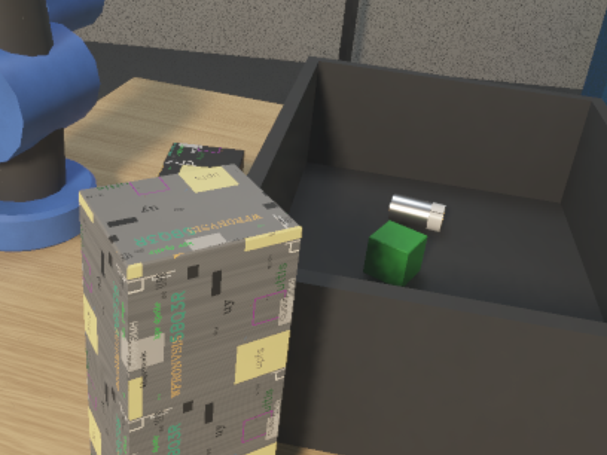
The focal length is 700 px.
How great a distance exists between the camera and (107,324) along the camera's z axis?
299 mm

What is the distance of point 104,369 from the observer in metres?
0.318

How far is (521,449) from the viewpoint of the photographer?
413 millimetres

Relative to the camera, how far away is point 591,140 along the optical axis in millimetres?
674

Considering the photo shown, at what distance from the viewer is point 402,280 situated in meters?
0.579

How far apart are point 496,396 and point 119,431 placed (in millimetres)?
204

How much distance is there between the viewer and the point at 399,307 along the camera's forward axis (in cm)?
37.6

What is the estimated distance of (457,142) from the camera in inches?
28.89

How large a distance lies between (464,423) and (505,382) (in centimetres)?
3.7

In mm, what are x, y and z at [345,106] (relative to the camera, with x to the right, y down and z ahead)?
(45, -128, 733)

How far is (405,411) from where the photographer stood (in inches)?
16.22

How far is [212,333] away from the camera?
297 mm

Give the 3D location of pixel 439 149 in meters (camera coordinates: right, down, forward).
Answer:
(0.145, -0.083, 0.741)

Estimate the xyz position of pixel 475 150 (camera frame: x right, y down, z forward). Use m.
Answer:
(0.181, -0.081, 0.736)
